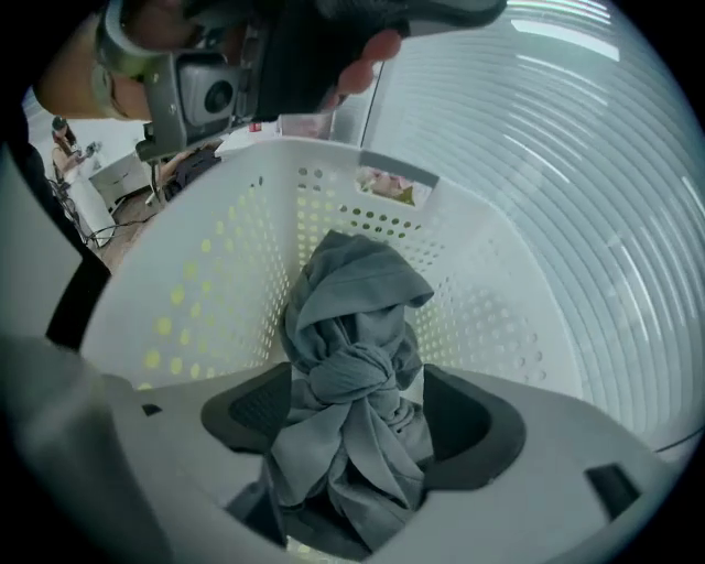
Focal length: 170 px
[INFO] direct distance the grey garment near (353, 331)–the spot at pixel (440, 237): 16 centimetres
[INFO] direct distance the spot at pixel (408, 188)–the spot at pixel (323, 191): 9 centimetres
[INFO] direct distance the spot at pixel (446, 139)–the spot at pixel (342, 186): 34 centimetres
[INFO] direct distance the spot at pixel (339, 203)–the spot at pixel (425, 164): 36 centimetres
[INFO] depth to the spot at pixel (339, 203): 17 centimetres
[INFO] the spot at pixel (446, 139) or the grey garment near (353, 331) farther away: the spot at pixel (446, 139)
